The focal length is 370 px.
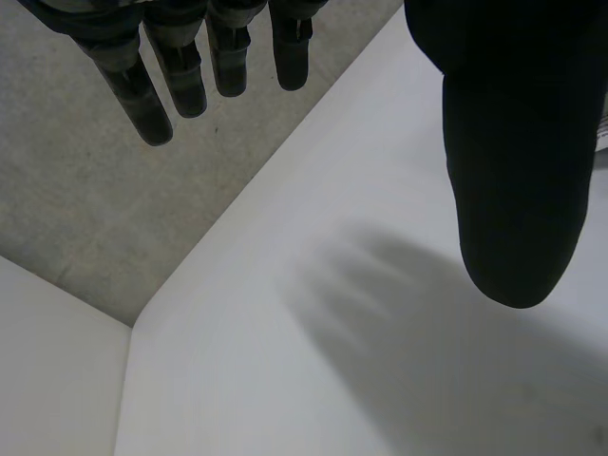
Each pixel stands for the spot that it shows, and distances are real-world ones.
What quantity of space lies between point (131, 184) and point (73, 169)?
0.08 m

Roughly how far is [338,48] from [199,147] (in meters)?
0.30

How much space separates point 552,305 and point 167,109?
584 millimetres

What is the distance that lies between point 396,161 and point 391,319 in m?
0.16

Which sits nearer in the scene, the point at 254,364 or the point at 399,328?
the point at 399,328

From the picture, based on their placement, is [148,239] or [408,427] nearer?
[408,427]

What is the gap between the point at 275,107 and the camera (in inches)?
25.53

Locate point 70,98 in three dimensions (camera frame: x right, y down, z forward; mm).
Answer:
(-344, -196, 543)

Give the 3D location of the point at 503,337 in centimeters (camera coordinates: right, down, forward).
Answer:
(8.8, 4.7, 16.4)

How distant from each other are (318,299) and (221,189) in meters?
0.42

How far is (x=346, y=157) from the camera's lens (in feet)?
1.37

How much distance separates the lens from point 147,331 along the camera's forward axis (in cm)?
55.3

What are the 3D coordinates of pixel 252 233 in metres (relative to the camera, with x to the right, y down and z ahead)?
(-0.068, 0.003, 0.482)

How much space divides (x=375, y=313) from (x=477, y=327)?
0.07 meters

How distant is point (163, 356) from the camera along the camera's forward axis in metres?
0.44

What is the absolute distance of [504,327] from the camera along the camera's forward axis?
0.17m

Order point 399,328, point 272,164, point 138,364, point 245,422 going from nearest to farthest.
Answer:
point 399,328
point 245,422
point 138,364
point 272,164

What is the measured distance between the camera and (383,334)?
215 mm

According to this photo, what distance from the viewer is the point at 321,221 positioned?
1.182 ft

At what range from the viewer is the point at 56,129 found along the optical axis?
1.798 feet

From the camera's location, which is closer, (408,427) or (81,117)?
(408,427)

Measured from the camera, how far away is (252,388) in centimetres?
27.3

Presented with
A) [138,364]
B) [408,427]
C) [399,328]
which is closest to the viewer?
[408,427]
